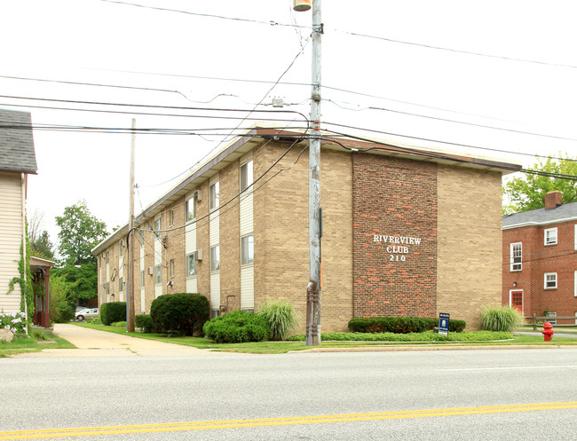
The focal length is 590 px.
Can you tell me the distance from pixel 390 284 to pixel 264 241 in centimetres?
564

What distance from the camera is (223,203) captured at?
26.3 metres

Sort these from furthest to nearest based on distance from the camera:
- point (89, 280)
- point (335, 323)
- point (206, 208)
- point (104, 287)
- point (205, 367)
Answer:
point (89, 280) → point (104, 287) → point (206, 208) → point (335, 323) → point (205, 367)

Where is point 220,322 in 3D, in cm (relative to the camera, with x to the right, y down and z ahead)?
(-231, 348, 2011)

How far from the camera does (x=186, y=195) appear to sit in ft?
103

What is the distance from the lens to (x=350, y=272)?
2316cm

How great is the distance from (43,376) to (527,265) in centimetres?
4016

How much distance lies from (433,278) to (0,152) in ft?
56.3

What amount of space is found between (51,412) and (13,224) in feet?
48.4

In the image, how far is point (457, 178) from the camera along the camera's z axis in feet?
84.8

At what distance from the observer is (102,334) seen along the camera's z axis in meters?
28.6

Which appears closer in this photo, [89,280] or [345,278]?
[345,278]

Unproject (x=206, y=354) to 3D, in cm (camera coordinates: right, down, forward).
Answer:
(-205, 335, 1475)

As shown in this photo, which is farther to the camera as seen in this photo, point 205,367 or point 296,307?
point 296,307

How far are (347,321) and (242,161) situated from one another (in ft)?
25.5

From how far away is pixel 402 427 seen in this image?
622 centimetres

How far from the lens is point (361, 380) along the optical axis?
31.1 ft

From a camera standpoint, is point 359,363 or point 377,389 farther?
point 359,363

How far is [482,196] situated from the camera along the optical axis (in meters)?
26.5

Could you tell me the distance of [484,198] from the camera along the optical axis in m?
26.5

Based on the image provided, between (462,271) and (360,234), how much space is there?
5.42 meters

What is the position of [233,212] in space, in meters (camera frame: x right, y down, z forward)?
(-2.32, -0.34, 25.06)

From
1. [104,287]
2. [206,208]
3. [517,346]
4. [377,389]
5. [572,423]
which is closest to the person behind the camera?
[572,423]
